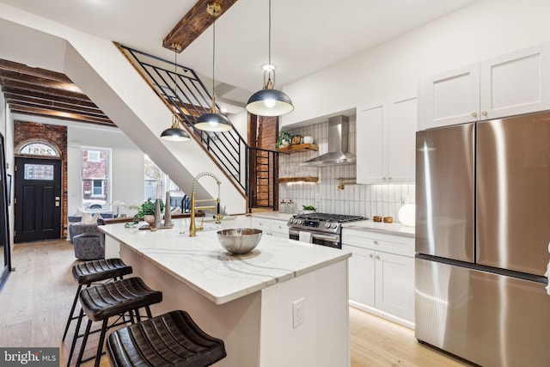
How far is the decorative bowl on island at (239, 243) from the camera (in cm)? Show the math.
Opposite edges: (217, 236), (262, 235)
Physical size ~ 27.0 cm
Size in the image = sqrt((262 - 217)**2 + (236 - 235)**2) = 45 px
Focal length ~ 270 px
Depth = focal length * physical size / size in the image = 270 * 27.0 / 45 = 162.0 cm
